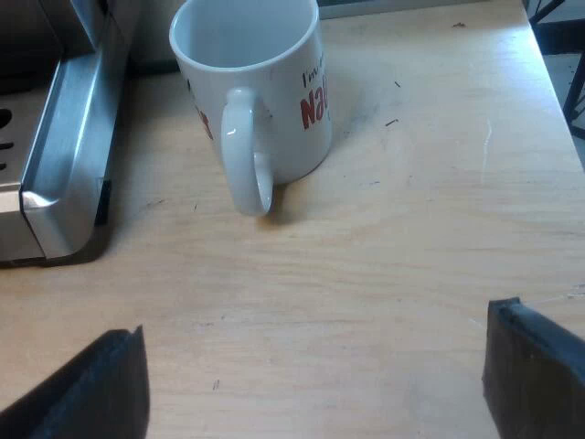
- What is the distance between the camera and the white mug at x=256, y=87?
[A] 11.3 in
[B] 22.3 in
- A
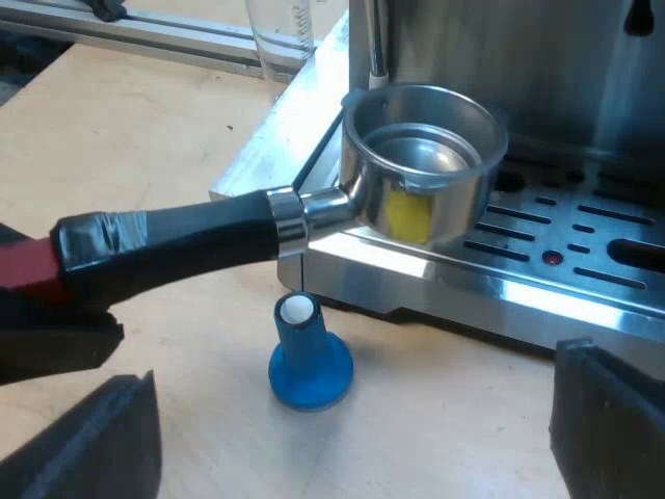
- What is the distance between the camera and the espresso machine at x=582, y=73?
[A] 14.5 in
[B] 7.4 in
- A
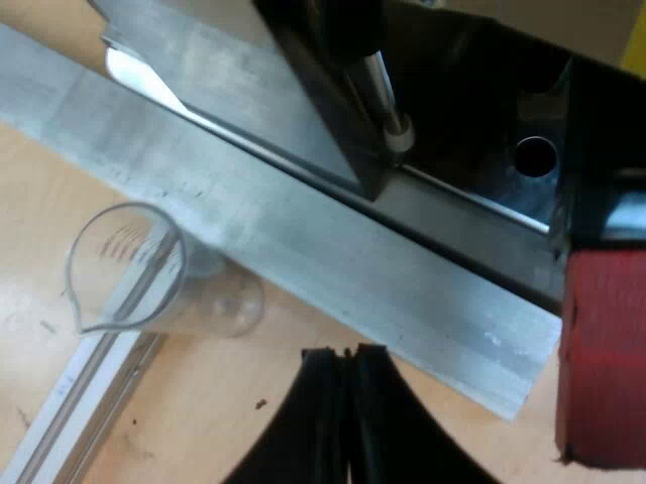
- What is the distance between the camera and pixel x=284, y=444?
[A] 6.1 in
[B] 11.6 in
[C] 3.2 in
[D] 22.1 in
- C
